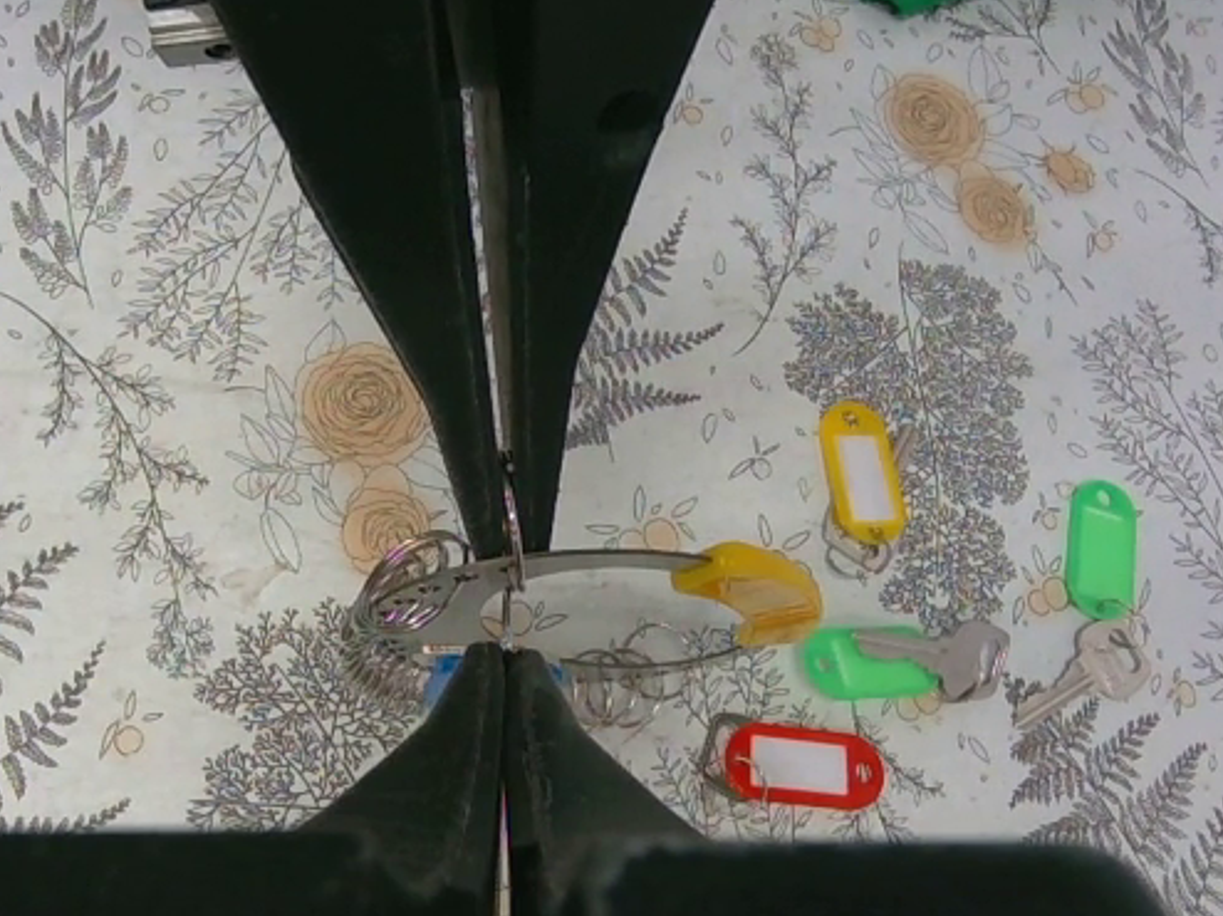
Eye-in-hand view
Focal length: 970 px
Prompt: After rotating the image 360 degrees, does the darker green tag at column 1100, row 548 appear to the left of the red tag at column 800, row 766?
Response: no

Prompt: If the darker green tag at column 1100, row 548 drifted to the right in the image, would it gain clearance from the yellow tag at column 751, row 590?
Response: yes

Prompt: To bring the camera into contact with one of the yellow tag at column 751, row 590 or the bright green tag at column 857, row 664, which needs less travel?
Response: the yellow tag

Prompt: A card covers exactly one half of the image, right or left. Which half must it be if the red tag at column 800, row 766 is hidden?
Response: right

